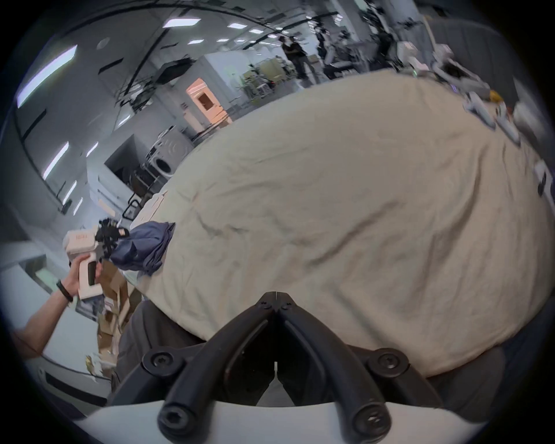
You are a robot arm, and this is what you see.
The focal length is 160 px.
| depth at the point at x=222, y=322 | 7.0 inches. |
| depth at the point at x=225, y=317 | 7.2 inches. |
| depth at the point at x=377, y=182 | 7.4 inches. |
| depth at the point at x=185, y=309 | 8.6 inches. |
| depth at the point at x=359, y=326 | 4.5 inches. |
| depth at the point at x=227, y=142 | 25.5 inches. |
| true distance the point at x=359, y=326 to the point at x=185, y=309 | 10.0 inches. |
